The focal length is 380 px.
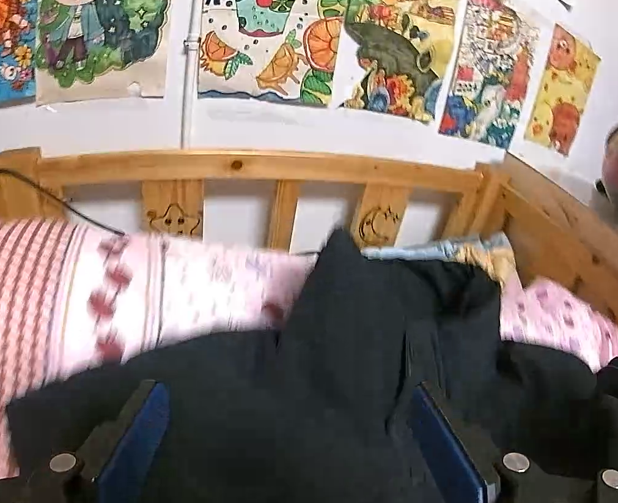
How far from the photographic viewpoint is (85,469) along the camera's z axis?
0.198 ft

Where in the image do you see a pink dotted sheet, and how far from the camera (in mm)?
[559, 319], 446 mm

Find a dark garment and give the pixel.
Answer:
(325, 379)

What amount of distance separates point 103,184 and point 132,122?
131mm

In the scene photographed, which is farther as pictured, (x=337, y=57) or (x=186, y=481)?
(x=337, y=57)

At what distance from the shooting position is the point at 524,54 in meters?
0.757

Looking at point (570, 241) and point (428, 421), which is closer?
point (428, 421)

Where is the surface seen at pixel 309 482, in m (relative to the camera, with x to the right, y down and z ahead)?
(0.001, 0.120, 0.171)

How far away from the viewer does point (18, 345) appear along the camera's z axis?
168mm

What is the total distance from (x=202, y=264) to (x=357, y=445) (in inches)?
6.87

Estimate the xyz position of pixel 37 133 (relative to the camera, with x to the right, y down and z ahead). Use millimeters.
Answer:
(-517, -243, 563)

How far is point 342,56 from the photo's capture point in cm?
67.5

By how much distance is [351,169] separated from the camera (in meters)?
0.761

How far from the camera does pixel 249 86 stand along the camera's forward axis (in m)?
0.660

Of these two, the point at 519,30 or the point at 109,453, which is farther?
the point at 519,30

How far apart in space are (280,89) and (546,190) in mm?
634

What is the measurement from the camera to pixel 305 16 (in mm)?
610

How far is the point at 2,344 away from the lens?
0.161 meters

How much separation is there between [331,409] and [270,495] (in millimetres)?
67
